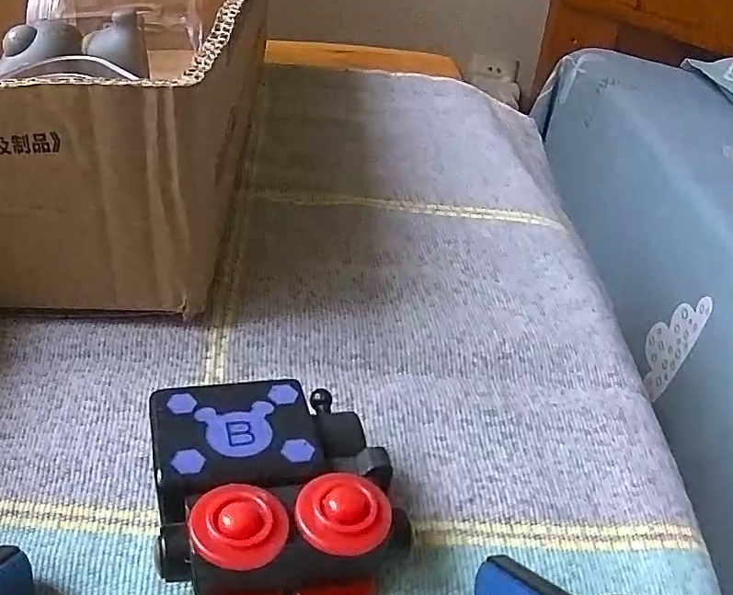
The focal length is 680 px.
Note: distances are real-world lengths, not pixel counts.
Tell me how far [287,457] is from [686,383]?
555mm

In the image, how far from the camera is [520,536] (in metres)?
0.162

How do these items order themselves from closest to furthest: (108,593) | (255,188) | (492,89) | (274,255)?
(108,593), (274,255), (255,188), (492,89)

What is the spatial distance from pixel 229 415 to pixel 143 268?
0.063m

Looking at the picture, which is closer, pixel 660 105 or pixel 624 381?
pixel 624 381

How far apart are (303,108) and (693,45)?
0.896 m

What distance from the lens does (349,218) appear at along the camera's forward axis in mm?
266

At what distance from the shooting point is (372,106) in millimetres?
361

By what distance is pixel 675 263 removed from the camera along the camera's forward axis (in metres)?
0.639

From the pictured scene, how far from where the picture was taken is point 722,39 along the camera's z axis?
3.142 feet

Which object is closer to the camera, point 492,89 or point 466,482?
point 466,482

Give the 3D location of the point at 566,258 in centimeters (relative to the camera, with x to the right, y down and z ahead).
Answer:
(8.0, -1.7, 26.7)

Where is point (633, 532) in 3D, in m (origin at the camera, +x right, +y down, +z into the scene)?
(0.074, 0.060, 0.167)

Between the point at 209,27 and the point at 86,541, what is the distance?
31.7 centimetres

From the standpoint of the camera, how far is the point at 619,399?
0.678ft

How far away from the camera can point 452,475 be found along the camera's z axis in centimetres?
17.5

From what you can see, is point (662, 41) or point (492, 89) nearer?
point (662, 41)

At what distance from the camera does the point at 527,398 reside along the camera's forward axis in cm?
20.1

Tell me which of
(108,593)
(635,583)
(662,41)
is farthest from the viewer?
(662,41)

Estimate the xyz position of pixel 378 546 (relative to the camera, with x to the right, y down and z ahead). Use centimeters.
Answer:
(0.3, 4.8, 12.8)

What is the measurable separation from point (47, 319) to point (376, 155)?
0.171 meters

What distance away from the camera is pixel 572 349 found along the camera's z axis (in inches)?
8.75

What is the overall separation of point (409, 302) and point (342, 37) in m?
1.039
